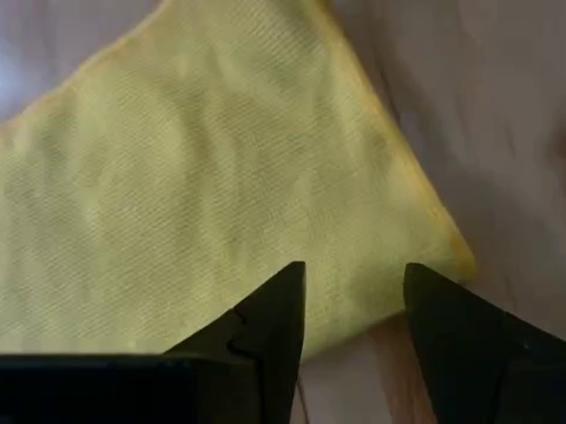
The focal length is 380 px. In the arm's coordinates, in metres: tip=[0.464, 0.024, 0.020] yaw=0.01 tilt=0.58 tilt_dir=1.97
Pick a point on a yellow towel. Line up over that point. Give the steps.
Yellow towel: at (210, 164)
Going straight down, the gripper lands at: (370, 282)
Gap right in the image ≈ -0.059 m
Gap up in the image ≈ 0.045 m
Image right, in the arm's axes = (cos(yaw), sin(yaw)) = (cos(0.01), sin(0.01)) = (1.000, 0.010)
Image up, in the arm's axes = (-sin(yaw), cos(yaw)) = (-0.010, 1.000)
Move = gap right * image right + gap up * image up = -0.059 * (1.000, 0.010) + 0.045 * (-0.010, 1.000) = (-0.059, 0.044) m
Target = tip + move = (0.464, 0.024) + (-0.059, 0.044) = (0.405, 0.068) m
Length of the move = sqrt((-0.059)^2 + 0.044^2) = 0.074 m
Lined up before moving (within 0.02 m)? 0.074 >= 0.02, so no
